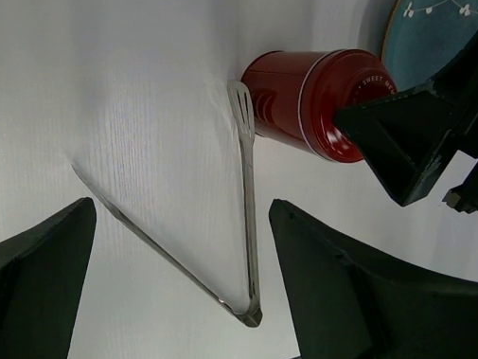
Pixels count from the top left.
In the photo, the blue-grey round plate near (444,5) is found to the right of the gripper.
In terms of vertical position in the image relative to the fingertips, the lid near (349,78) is further up.
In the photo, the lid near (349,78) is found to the right of the gripper.
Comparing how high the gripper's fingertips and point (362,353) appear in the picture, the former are higher.
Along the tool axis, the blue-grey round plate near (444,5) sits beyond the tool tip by 314mm.
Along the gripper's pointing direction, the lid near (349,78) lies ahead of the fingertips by 128mm.
